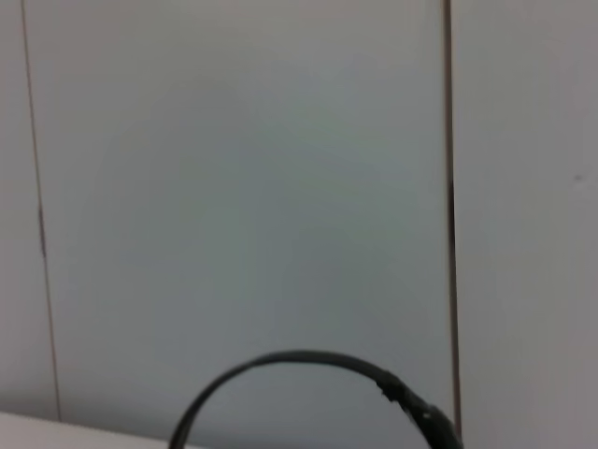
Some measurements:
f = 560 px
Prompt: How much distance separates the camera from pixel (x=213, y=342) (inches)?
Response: 19.0

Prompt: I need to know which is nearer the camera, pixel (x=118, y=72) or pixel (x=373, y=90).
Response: pixel (x=373, y=90)

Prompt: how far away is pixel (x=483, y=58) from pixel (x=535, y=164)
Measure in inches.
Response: 2.9

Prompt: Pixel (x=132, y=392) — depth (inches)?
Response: 21.0

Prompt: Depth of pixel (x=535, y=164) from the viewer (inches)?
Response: 13.9

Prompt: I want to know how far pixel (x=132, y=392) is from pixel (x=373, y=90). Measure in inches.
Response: 14.0

